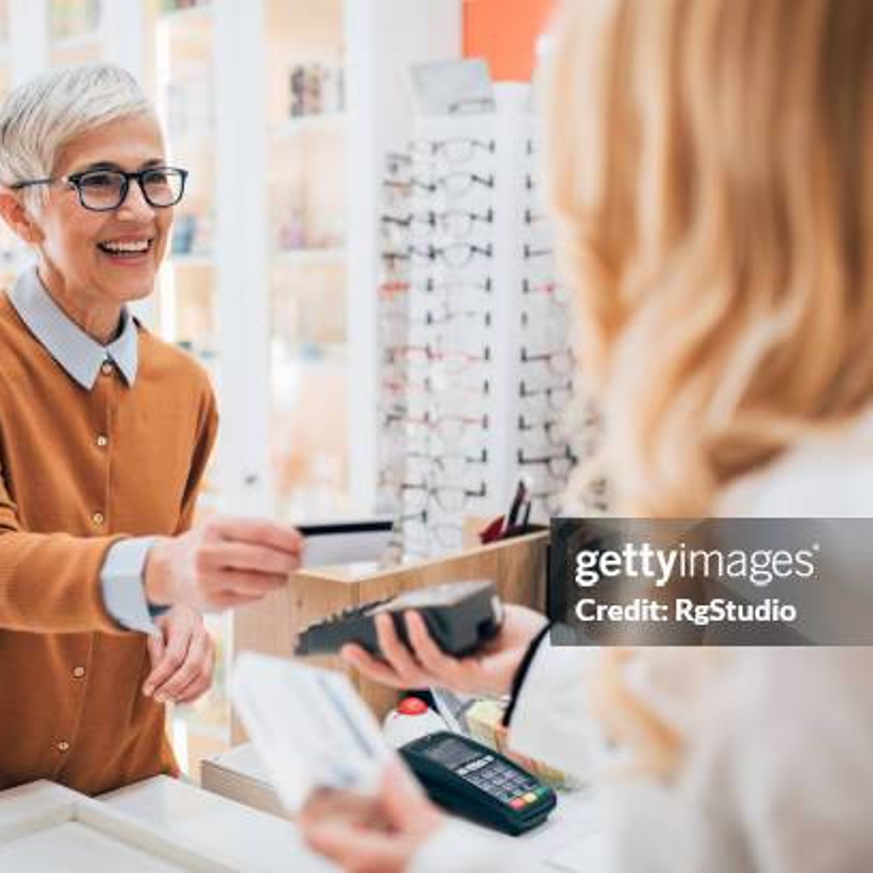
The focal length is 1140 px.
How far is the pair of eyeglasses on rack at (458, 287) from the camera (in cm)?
284.0
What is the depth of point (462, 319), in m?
2.840
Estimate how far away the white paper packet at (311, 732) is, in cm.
76.3
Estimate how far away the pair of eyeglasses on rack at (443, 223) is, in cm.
282.2
